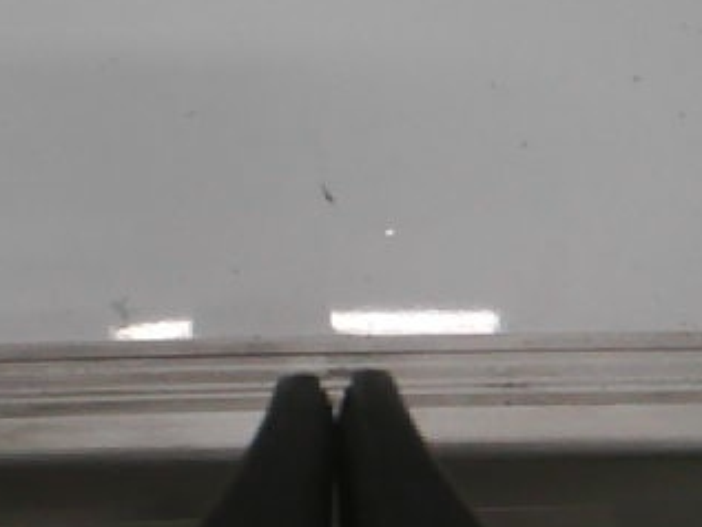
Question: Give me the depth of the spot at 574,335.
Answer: Roughly 0.183 meters.

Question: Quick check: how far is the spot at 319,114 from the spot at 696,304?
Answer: Roughly 0.071 meters.

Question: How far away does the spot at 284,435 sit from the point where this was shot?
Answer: Roughly 0.099 meters.

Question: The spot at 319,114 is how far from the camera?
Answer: Roughly 0.181 meters.

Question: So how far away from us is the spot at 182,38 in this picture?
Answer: Roughly 0.179 meters.

